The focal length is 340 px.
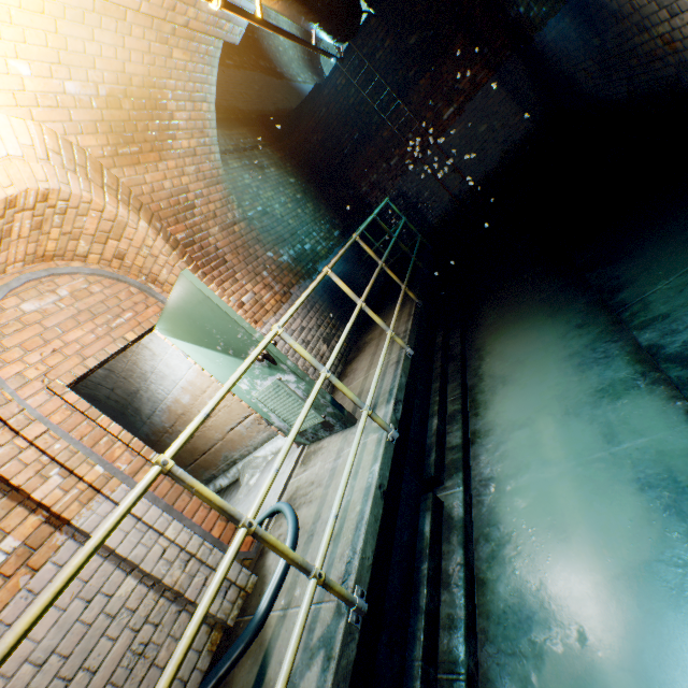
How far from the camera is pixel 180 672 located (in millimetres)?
2285

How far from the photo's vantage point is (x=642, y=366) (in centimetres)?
266

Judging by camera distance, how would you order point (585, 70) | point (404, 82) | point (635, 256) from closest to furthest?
point (635, 256) < point (585, 70) < point (404, 82)

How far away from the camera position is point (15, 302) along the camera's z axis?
2.90m

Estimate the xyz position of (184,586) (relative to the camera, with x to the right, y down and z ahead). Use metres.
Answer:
(-1.14, 1.73, 2.46)

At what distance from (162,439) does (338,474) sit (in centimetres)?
384

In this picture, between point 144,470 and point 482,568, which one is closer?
point 482,568

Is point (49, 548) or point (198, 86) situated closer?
point (49, 548)

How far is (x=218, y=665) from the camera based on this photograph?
2.17 metres

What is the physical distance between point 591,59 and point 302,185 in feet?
17.9

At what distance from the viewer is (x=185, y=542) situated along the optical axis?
255 centimetres

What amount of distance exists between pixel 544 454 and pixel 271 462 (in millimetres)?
3244

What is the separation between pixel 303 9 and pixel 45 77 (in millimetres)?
1959

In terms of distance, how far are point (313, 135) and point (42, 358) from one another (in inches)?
309

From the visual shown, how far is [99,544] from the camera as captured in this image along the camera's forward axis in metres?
1.28

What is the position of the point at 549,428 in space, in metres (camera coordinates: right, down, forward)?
(1.73, 0.71, 2.89)

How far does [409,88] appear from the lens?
745 cm

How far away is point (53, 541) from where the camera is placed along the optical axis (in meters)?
2.20

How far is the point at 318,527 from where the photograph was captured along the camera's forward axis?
102 inches

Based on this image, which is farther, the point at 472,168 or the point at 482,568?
the point at 472,168

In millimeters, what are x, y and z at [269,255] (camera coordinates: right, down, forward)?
(-1175, -1395, 5410)

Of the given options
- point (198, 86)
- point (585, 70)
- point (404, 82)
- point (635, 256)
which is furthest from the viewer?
point (404, 82)

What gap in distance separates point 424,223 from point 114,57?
7.16 meters
